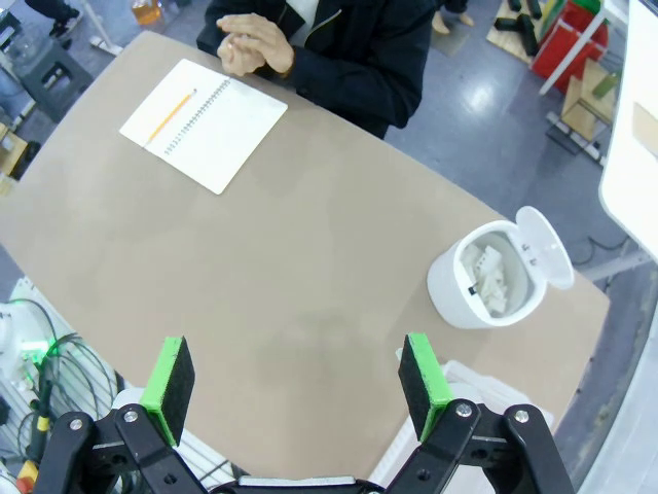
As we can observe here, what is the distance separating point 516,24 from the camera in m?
1.746

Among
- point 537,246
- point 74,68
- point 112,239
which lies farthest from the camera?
point 74,68

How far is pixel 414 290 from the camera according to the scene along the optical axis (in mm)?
587

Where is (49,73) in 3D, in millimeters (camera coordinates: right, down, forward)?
(-1710, -1115, 1624)

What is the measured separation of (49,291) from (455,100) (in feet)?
6.009

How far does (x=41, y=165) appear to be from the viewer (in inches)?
24.93

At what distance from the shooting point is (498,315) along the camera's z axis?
20.39 inches

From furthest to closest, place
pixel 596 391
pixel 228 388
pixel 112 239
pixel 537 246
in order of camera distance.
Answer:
pixel 596 391 → pixel 112 239 → pixel 228 388 → pixel 537 246

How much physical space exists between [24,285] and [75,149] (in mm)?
377

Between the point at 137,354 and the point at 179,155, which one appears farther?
the point at 179,155

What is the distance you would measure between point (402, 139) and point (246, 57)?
47.29 inches

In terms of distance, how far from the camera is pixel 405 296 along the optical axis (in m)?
0.585

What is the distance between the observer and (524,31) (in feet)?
5.674

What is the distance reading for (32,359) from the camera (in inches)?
24.59

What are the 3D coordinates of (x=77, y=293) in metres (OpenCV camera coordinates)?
(-0.463, 0.069, 0.578)

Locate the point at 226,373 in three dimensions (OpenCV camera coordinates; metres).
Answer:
(-0.162, 0.184, 0.556)

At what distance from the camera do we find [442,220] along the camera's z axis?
0.614 m

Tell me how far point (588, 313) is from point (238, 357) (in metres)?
0.634

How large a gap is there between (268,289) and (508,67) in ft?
6.463

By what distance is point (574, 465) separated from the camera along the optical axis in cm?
130.0

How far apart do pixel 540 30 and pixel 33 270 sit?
8.854 ft

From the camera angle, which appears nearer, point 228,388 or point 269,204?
point 228,388

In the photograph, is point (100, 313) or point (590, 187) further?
point (590, 187)
